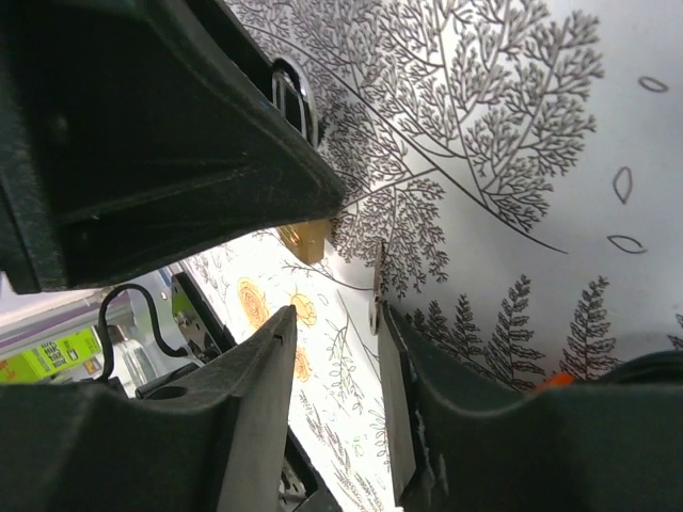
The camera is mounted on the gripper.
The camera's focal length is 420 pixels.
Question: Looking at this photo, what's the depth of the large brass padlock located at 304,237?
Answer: 15.0 centimetres.

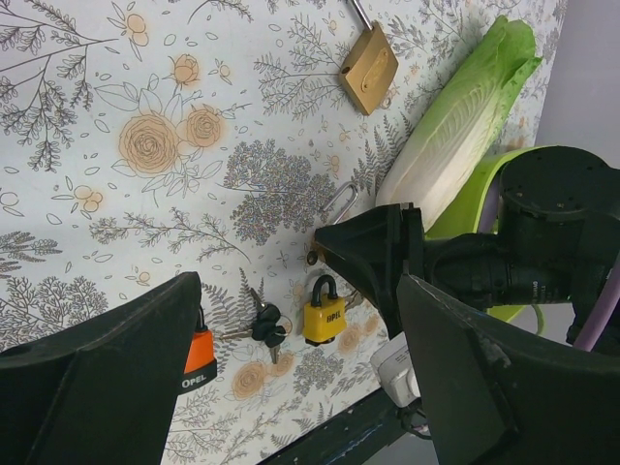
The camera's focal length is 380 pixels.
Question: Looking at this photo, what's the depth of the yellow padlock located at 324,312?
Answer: 37.6 centimetres.

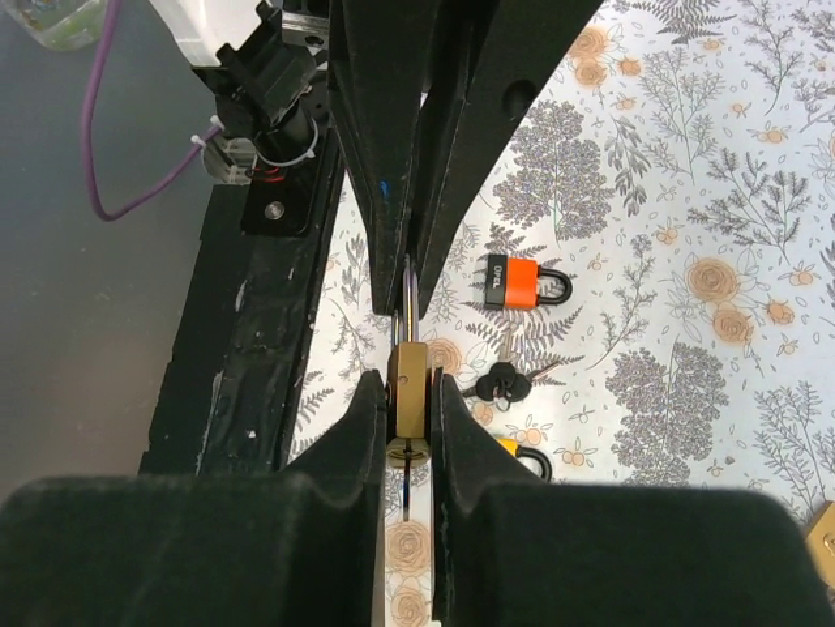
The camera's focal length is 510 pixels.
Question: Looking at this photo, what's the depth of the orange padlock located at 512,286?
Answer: 42.0 centimetres.

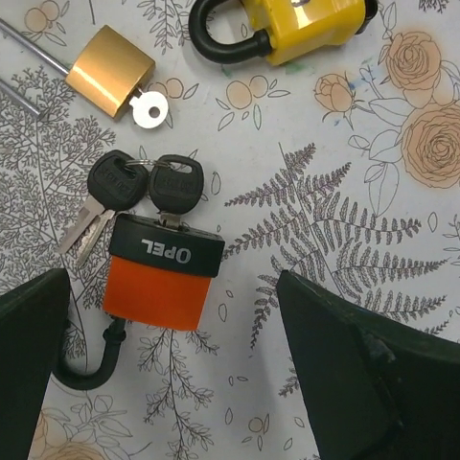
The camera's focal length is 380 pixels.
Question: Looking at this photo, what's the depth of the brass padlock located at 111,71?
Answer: 15.3 centimetres.

